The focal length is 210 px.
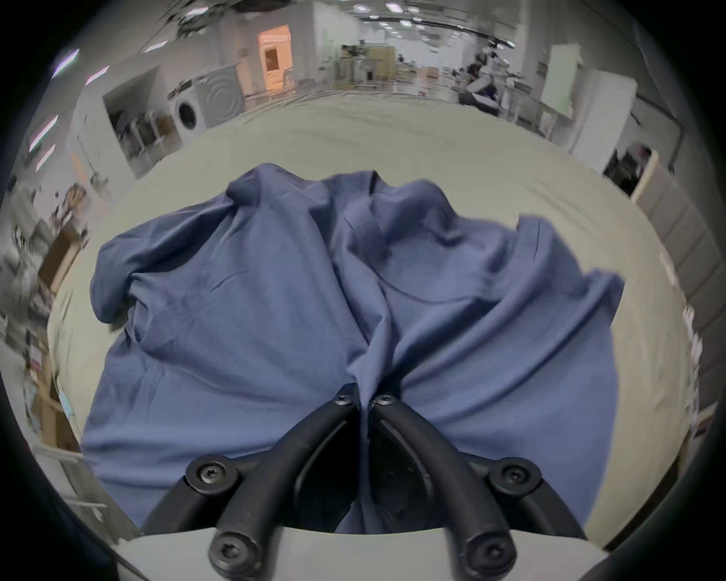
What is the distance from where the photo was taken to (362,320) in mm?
130

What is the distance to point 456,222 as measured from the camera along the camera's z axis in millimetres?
159

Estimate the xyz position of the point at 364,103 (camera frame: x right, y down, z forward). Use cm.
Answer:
(0.2, -47.4, 40.6)

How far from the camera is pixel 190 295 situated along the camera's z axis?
15.2 cm

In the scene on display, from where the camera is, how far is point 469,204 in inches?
7.34

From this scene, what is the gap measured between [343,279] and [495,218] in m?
0.163

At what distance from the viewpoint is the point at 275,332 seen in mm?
134

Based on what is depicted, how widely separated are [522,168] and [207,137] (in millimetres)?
665

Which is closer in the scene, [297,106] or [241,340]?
[241,340]

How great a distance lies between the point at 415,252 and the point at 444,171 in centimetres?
14.3

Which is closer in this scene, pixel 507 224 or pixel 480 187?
pixel 507 224

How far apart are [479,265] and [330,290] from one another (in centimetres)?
10.3

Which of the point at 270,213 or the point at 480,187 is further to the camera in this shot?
the point at 480,187

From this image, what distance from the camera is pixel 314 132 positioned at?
0.887 feet

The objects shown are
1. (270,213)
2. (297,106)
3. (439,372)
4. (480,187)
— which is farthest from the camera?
(297,106)

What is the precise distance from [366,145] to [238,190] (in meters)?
0.173

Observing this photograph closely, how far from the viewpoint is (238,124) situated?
0.350 m

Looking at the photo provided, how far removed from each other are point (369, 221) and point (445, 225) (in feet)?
0.199

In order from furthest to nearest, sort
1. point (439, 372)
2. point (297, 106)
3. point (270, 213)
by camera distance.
point (297, 106)
point (270, 213)
point (439, 372)

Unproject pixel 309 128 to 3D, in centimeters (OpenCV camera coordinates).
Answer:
(-9.0, -27.1, 28.4)

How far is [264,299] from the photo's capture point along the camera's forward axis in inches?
5.70

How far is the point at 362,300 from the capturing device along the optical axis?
0.132m

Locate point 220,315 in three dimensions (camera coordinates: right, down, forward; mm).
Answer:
(-111, 18, 143)
